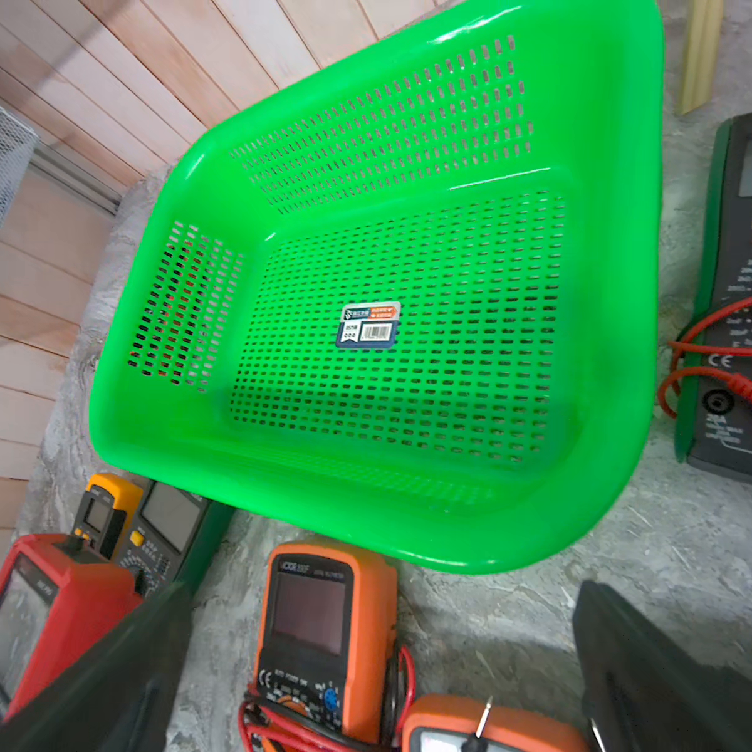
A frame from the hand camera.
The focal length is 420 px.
Question: If you flipped this picture across its horizontal axis, on which side of the red multimeter at (61, 596) would the orange multimeter at (328, 628) be: right or left?
Answer: right

Question: If the camera pans left, does the red multimeter at (61, 596) leave the frame later or earlier than whatever is at the centre right now?
Answer: later

